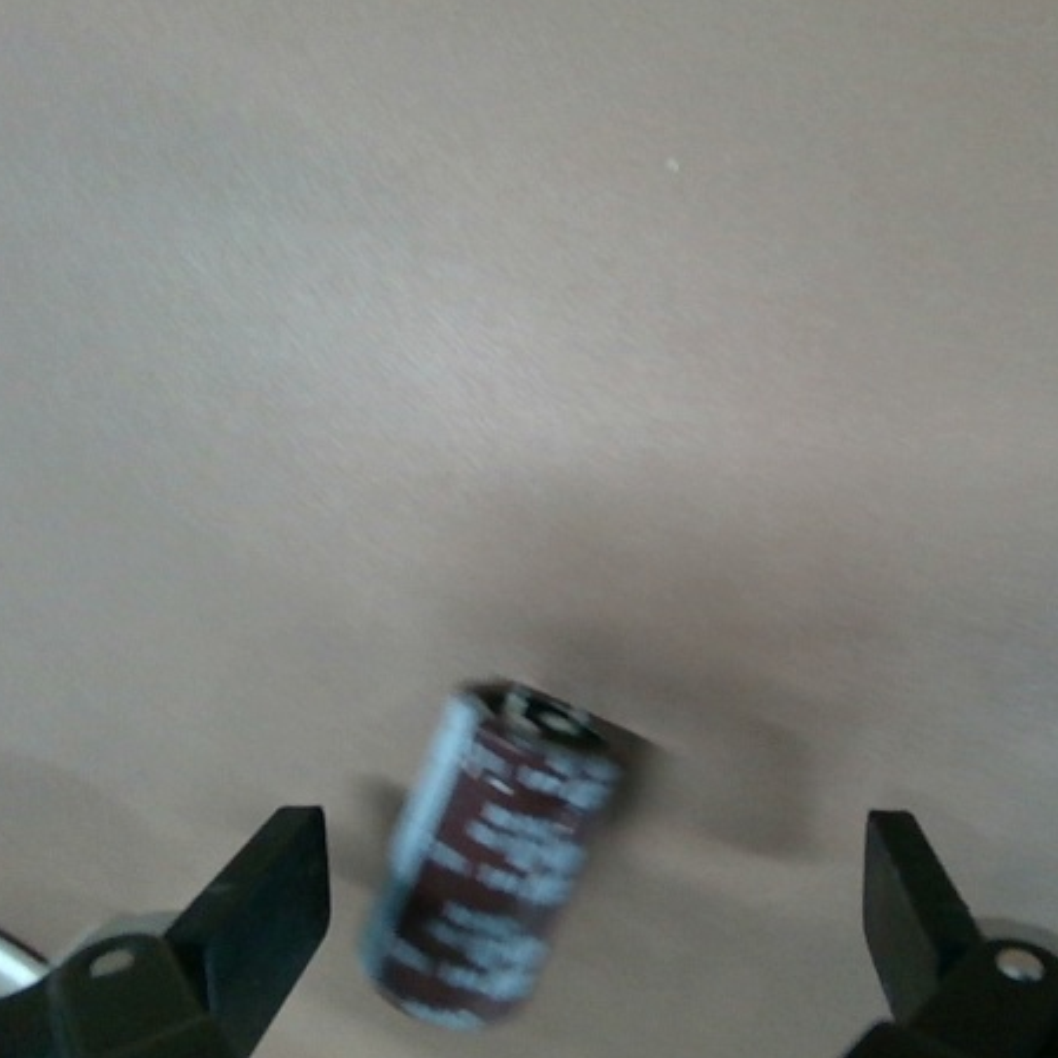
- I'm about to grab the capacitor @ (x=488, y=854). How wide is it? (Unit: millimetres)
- 28 mm
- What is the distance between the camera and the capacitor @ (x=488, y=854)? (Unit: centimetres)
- 13.6 cm
